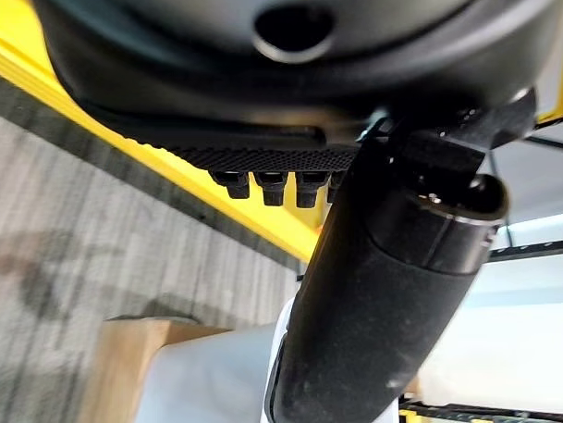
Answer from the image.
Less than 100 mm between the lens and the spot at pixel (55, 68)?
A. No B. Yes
B
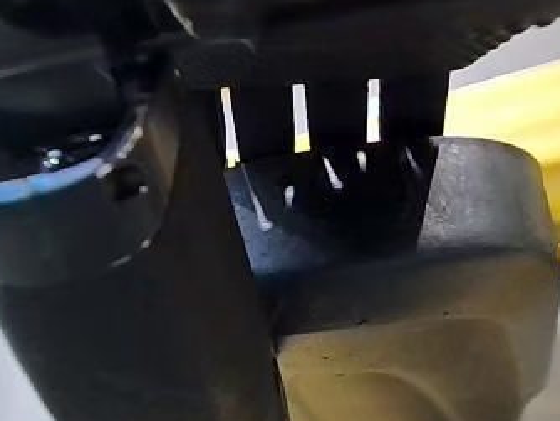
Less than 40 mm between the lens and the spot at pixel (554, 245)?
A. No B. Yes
A
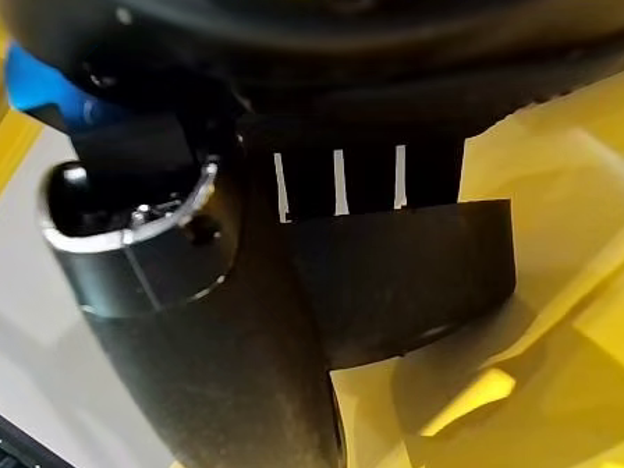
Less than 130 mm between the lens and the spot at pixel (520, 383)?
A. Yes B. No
A
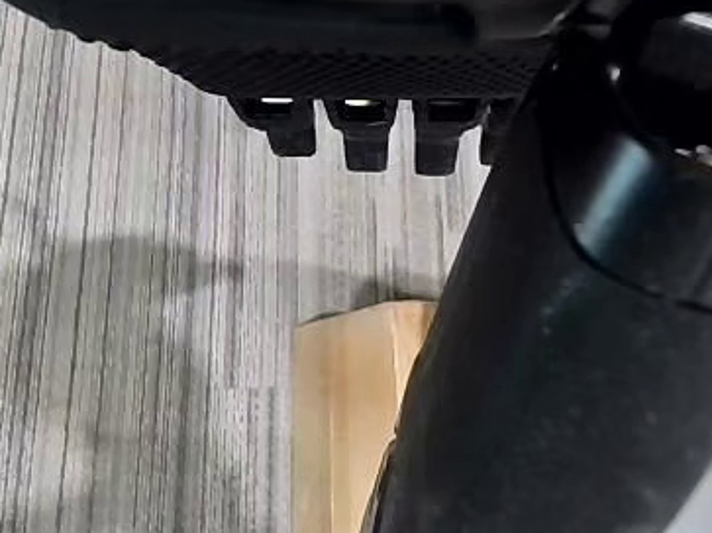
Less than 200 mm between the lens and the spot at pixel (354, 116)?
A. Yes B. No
A
